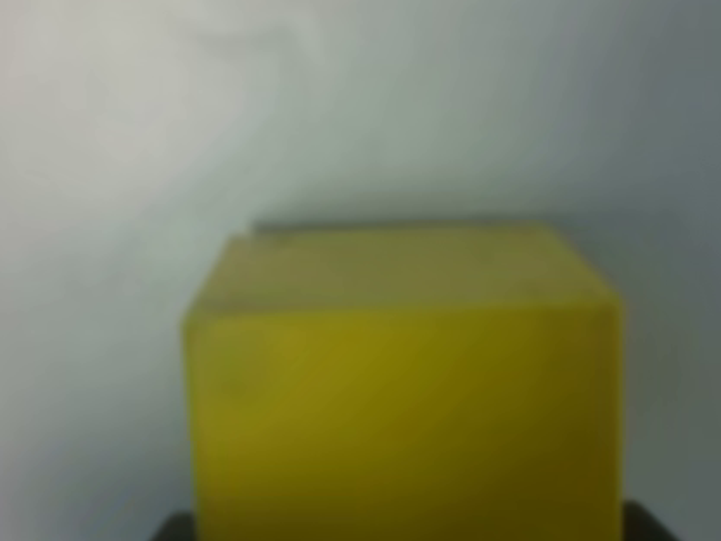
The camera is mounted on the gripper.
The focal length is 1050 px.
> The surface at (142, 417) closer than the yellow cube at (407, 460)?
no
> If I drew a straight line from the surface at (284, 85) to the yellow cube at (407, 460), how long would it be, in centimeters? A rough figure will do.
around 6 centimeters
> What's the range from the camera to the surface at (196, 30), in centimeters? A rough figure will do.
around 14 centimeters
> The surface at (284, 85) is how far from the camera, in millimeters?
around 137 millimeters
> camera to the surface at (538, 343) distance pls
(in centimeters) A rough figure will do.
around 10 centimeters
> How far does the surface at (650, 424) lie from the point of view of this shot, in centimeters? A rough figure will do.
around 15 centimeters
